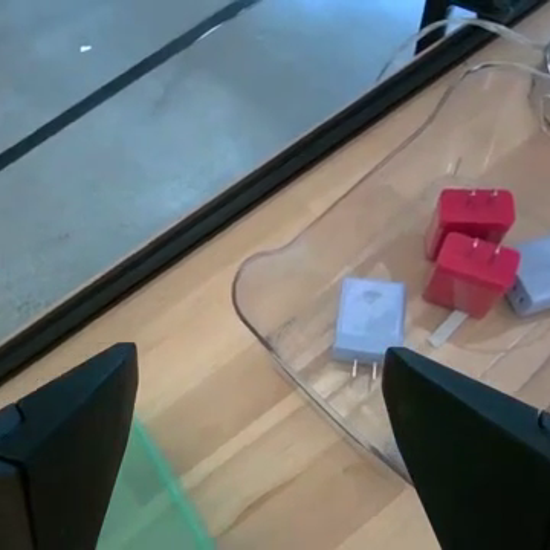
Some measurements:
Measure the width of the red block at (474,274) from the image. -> 4.6 cm.
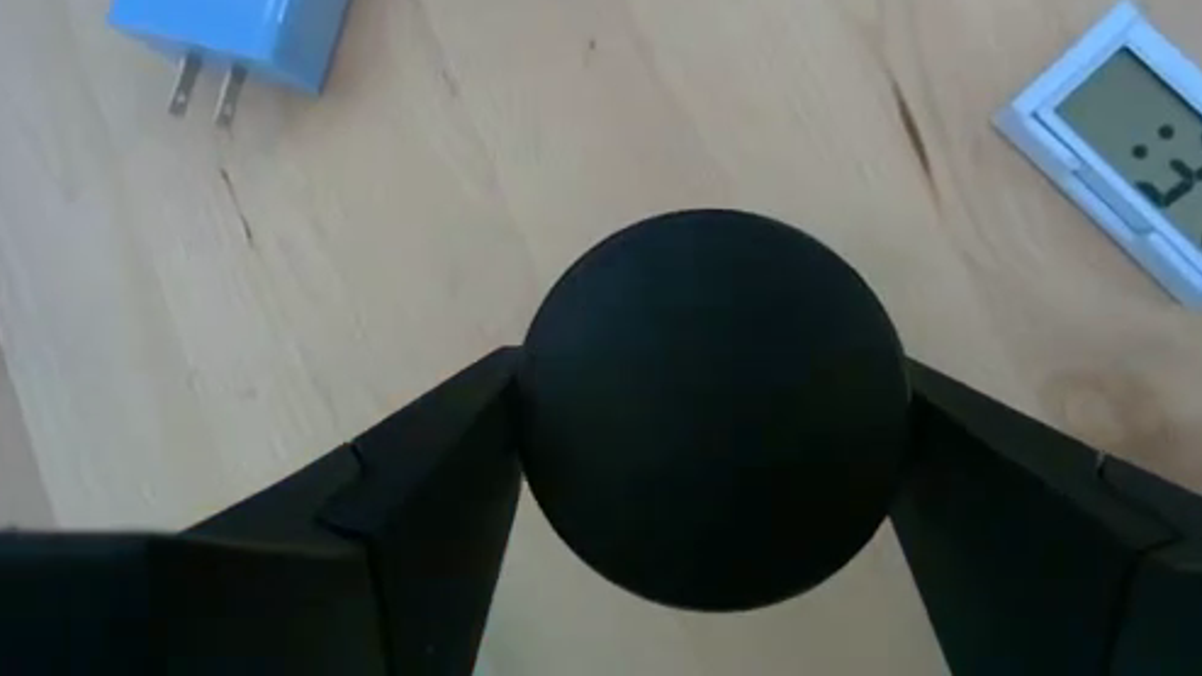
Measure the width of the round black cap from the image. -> 4.4 cm.
